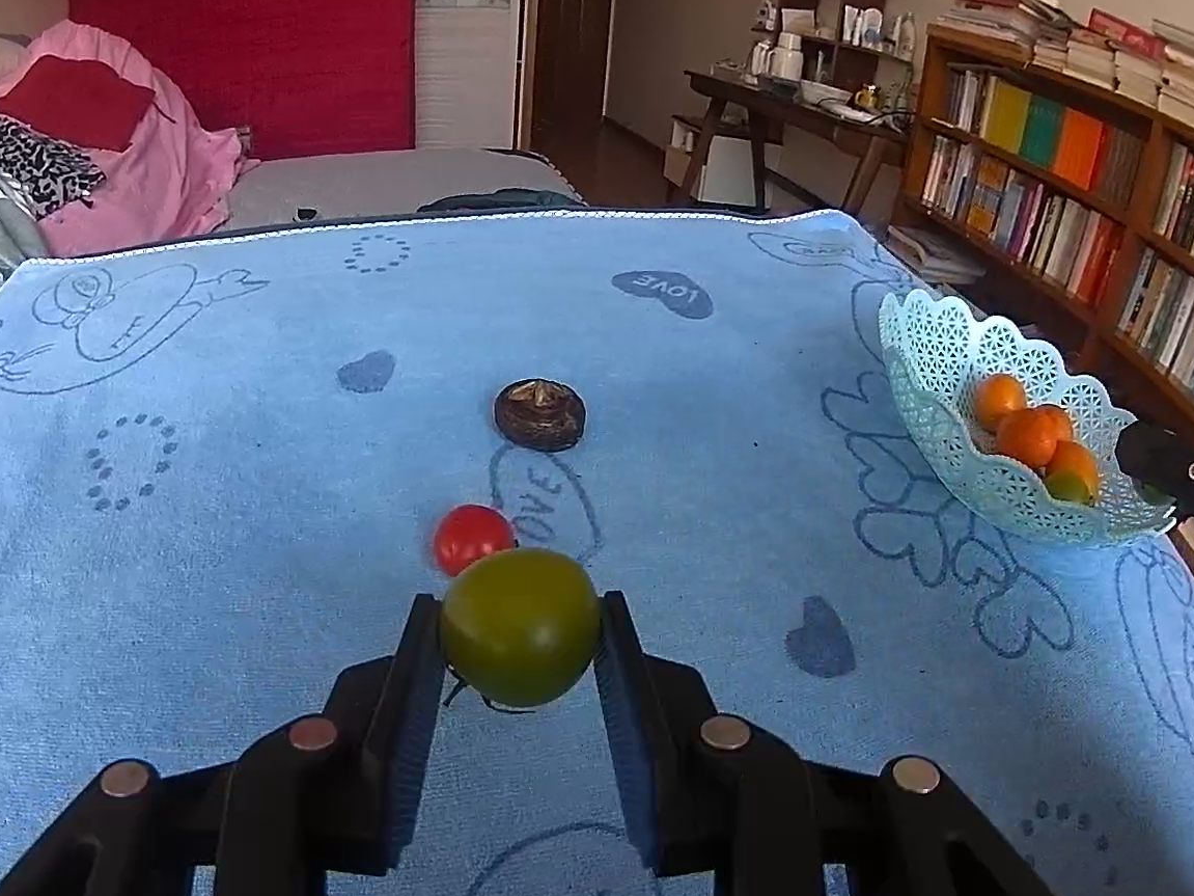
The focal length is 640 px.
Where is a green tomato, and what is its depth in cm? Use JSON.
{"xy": [522, 614], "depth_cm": 10.6}
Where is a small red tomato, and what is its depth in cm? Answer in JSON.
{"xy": [470, 534], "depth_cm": 22.6}
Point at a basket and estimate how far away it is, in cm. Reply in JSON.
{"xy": [937, 351], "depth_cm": 34.5}
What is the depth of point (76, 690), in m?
0.173
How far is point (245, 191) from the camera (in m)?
1.718
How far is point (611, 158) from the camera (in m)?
3.844
